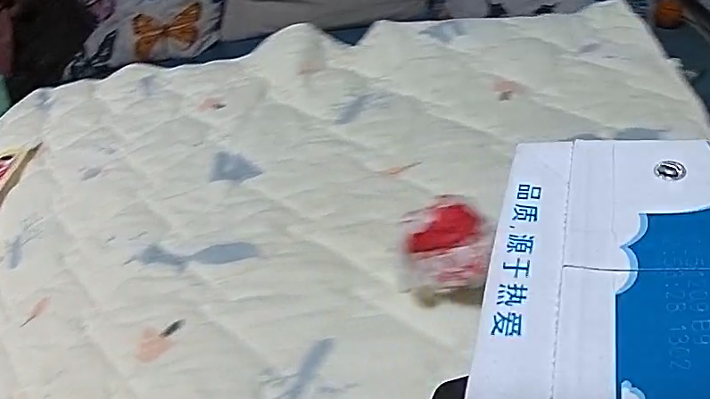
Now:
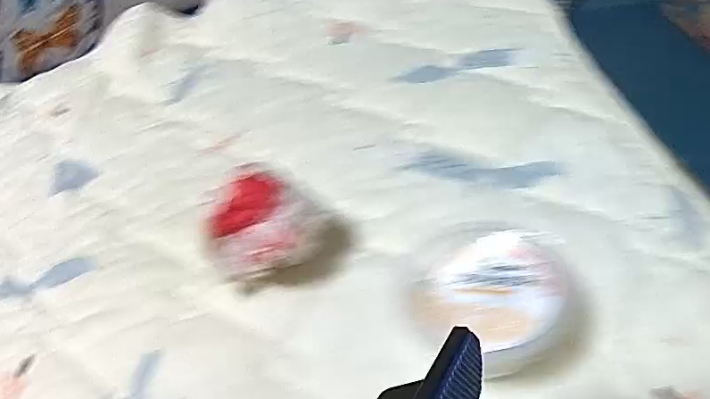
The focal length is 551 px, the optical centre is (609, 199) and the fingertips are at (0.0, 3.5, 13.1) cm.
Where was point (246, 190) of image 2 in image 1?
[449, 217]
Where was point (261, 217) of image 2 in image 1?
[463, 242]
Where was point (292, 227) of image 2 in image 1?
[485, 255]
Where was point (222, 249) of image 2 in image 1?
[419, 263]
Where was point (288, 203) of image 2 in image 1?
[485, 235]
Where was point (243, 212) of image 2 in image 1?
[447, 235]
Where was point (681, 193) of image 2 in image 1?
out of view
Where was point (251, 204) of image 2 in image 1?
[453, 230]
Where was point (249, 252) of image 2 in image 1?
[448, 269]
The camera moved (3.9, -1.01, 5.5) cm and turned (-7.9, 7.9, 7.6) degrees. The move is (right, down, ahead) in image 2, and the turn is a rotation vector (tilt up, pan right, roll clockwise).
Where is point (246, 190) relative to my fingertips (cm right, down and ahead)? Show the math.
Match in image 1: (449, 217)
Lens distortion: too large to triangulate
Depth ≈ 19.7 cm
Right of the camera ≈ -15.4 cm
Down from the camera ≈ -0.4 cm
From the fingertips = (right, down, depth) − fingertips = (-15.4, -0.4, 19.7) − (0.0, 3.5, 13.1) = (-15.4, -3.9, 6.6) cm
Would the fingertips close on that exact spot? no
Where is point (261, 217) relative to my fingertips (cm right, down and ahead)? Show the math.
Match in image 1: (463, 242)
Lens distortion: too large to triangulate
Depth ≈ 19.7 cm
Right of the camera ≈ -14.6 cm
Down from the camera ≈ 0.8 cm
From the fingertips = (right, down, depth) − fingertips = (-14.6, 0.8, 19.7) − (0.0, 3.5, 13.1) = (-14.6, -2.7, 6.6) cm
Would the fingertips close on that exact spot? no
